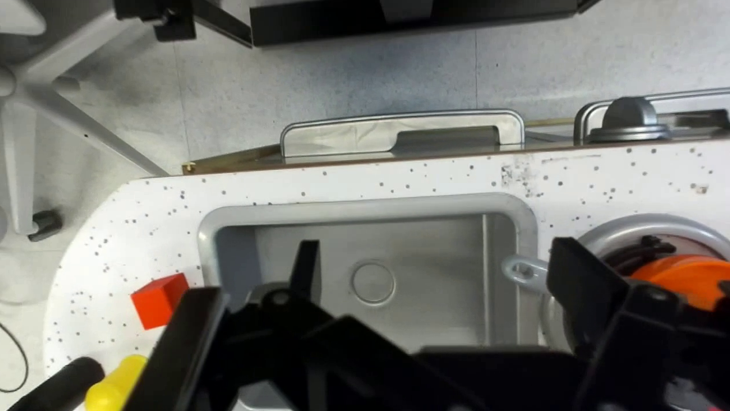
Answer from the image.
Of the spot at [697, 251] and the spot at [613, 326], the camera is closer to the spot at [613, 326].
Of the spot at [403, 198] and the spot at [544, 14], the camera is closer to the spot at [403, 198].
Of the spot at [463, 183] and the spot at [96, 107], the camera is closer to the spot at [463, 183].
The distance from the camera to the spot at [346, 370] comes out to 8 centimetres.
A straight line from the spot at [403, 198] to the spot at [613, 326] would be 21 centimetres long.
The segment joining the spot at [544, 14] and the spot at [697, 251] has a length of 62 centimetres.
